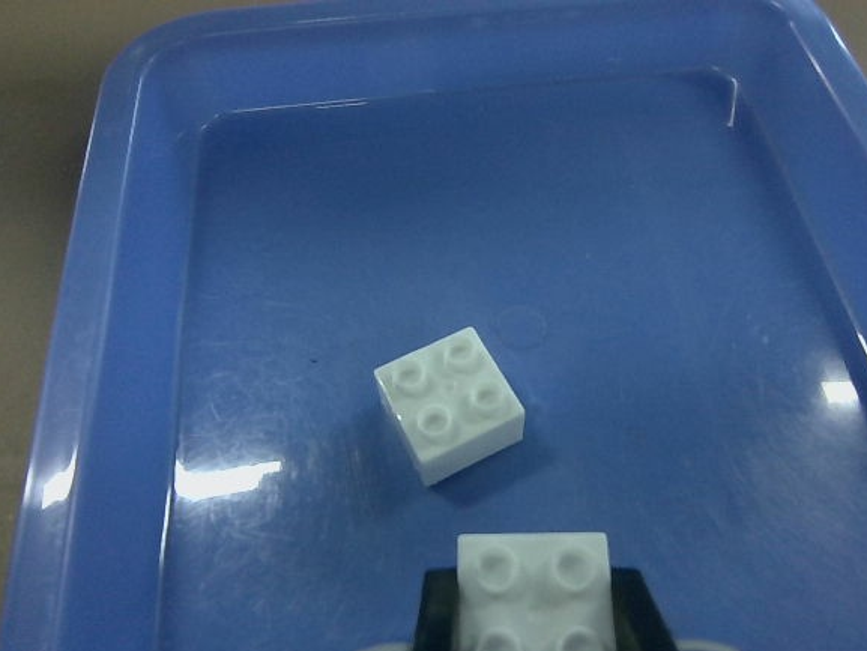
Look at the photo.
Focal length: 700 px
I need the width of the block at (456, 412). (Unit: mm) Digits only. 32
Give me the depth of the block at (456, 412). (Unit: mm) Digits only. 190
